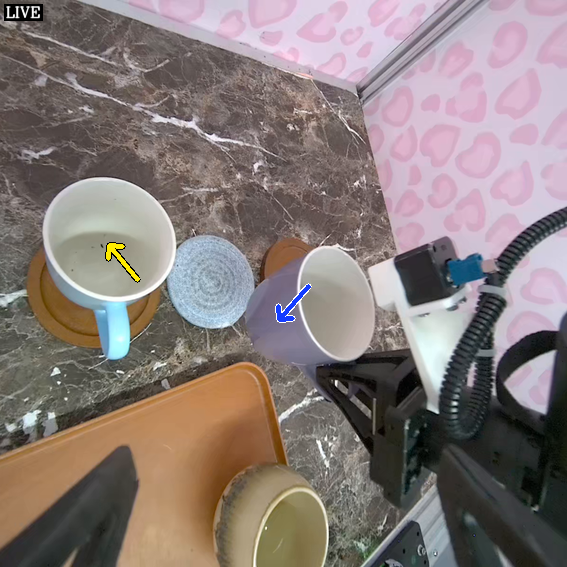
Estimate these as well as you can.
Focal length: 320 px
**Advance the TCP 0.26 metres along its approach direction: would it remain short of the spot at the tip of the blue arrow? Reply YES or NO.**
NO

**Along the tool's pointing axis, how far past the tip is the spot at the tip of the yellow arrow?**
0.226 metres

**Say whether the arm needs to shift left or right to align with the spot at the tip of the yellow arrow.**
Left

